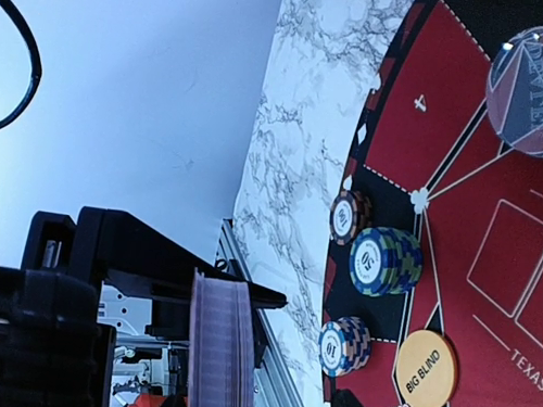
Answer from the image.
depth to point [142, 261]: 12.5 cm
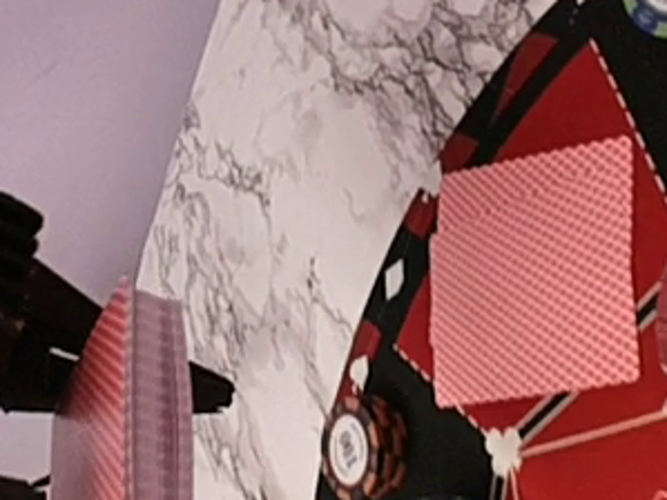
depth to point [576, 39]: 23.3 cm
